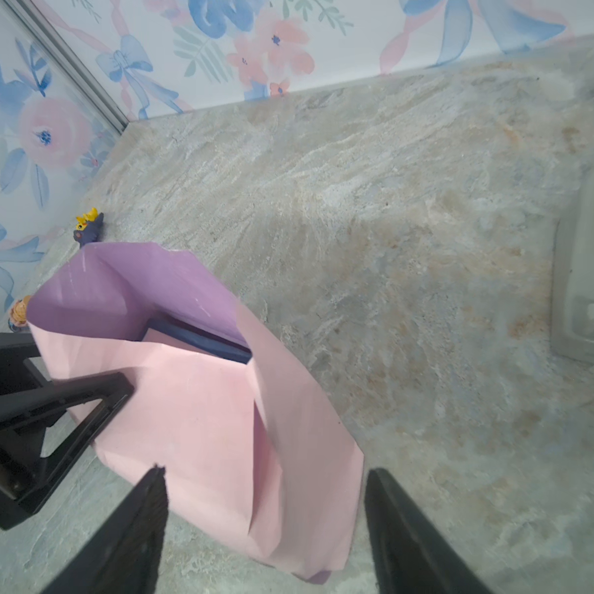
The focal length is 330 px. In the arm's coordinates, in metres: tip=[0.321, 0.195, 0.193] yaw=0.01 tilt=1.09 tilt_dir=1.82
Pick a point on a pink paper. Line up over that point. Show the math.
Pink paper: pixel (214, 429)
Where the gripper would land: (379, 512)
Gap right in the picture ≈ -0.054 m
Gap up in the picture ≈ 0.029 m
Picture right, in the arm's axes = (cos(yaw), sin(yaw)) = (cos(0.01), sin(0.01)) = (1.000, 0.010)
Picture up, in the arm's axes = (-sin(yaw), cos(yaw)) = (-0.010, 1.000)
Move = gap right × picture right + gap up × picture up = -0.054 × (1.000, 0.010) + 0.029 × (-0.010, 1.000) = (-0.054, 0.028) m
Goal = tip + move = (0.321, 0.195) + (-0.054, 0.028) = (0.267, 0.223) m
Length of the move = √((-0.054)² + 0.028²) = 0.061 m
Lined up already (within 0.02 m)? 0.061 ≥ 0.02, so no
